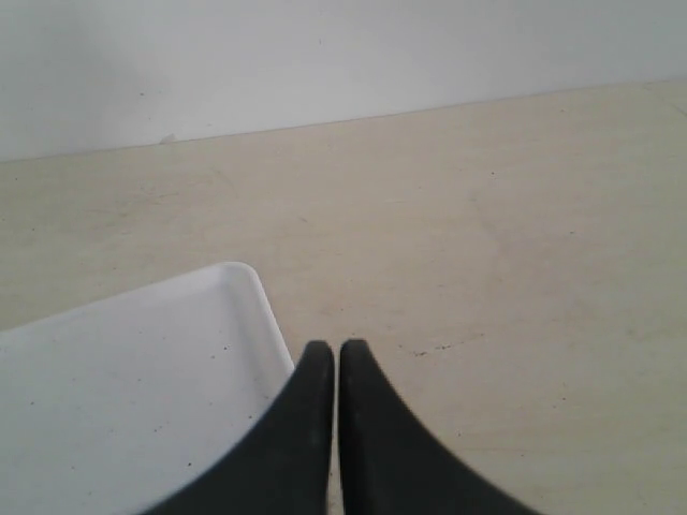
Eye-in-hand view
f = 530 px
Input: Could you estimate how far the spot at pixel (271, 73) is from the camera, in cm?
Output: 63.5 cm.
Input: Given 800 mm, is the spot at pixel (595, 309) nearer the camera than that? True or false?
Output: True.
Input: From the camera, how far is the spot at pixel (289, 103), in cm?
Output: 66.2 cm.
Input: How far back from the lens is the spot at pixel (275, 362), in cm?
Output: 35.7 cm.
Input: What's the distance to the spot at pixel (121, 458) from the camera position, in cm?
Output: 31.2 cm.
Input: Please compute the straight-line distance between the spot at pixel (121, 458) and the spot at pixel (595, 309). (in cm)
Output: 31.5 cm.
